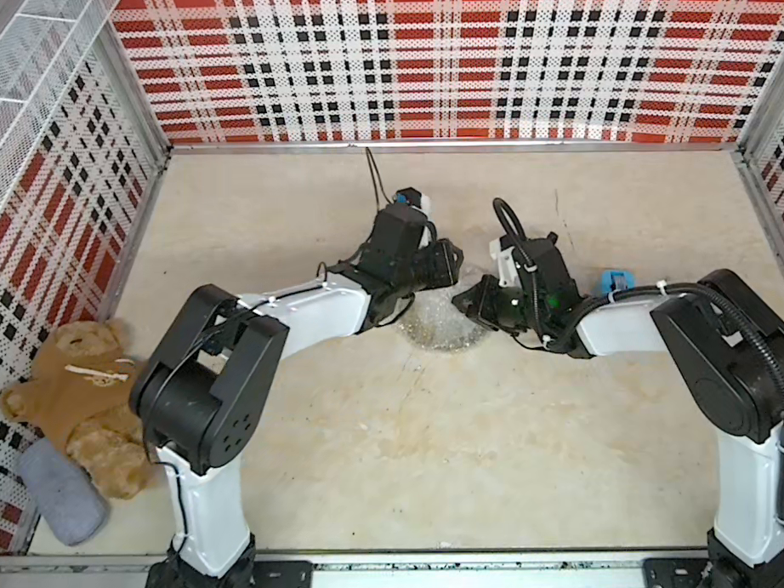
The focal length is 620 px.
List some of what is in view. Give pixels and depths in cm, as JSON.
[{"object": "grey cloth pouch", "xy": [67, 496], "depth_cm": 80.3}]
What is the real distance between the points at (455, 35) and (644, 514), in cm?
79.7
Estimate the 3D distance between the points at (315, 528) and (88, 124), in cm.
73.3
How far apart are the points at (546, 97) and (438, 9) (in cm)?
30.0
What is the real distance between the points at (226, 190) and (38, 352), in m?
0.404
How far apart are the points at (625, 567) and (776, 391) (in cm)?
39.0
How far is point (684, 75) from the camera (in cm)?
116.9
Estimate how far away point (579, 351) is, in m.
0.759
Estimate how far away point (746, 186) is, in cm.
119.7
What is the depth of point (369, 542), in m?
0.792
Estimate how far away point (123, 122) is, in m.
1.162
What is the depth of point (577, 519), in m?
0.815
